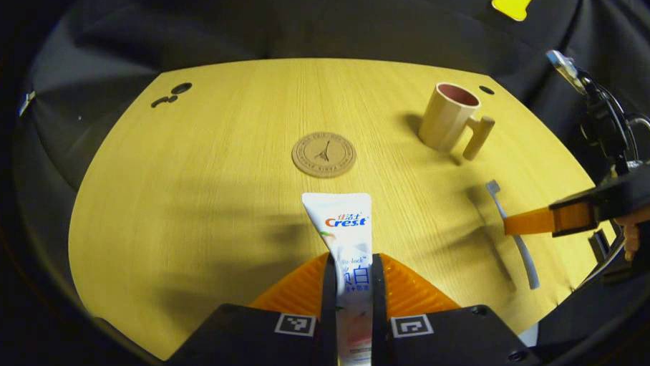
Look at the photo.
The breadth of the round brown coaster near (324, 150) is about nine centimetres.
The photo places the white toothbrush near (492, 186) at a depth of thirty-two centimetres.
Out of the round brown coaster near (324, 150) and the white toothpaste tube near (340, 211), the one further from the camera is the round brown coaster.
The distance from the camera to the tan cup near (454, 104) is thirty centimetres.
